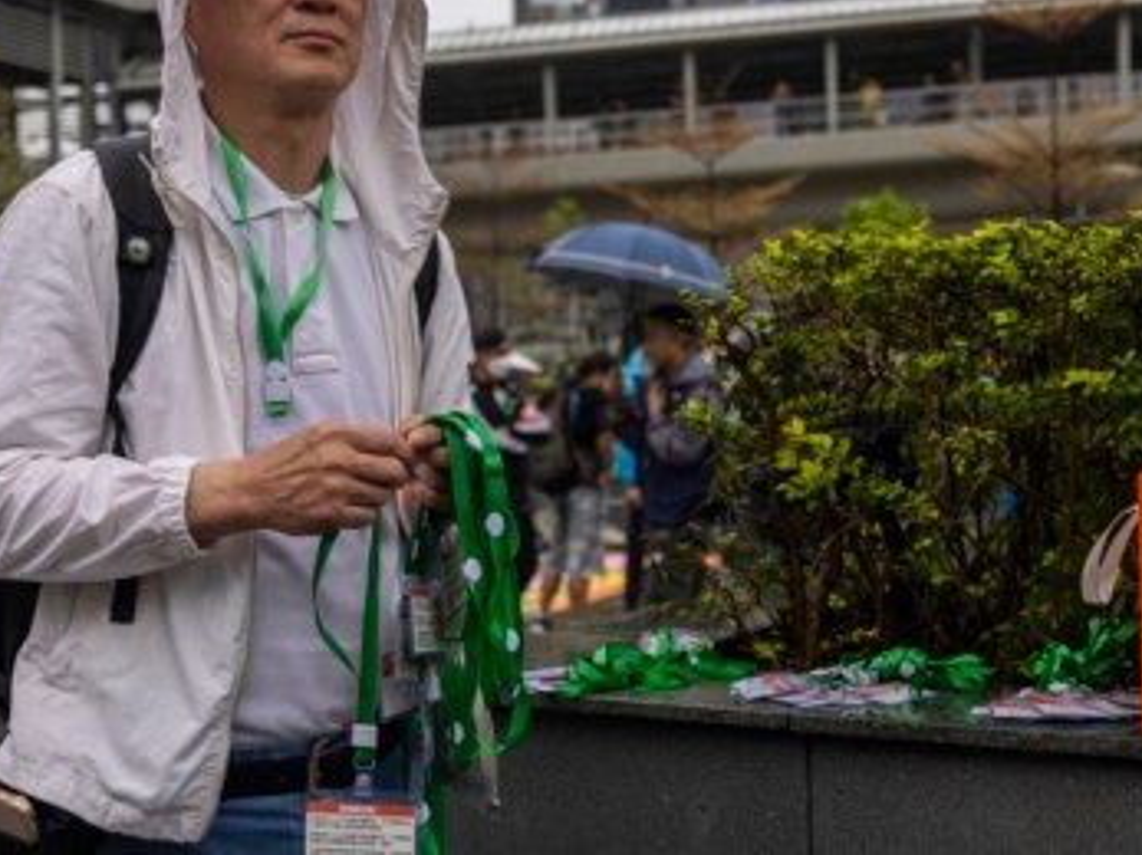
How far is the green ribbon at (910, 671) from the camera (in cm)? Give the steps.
Opposite edges: (847, 662), (991, 679)
Physical size: about 34.8 cm
Size in the image = sqrt((991 - 847)^2 + (679 - 662)^2) = 145 px
Focal length: about 1850 px
Depth = focal length * physical size / size in the image = 1850 * 34.8 / 145 = 444.0 cm
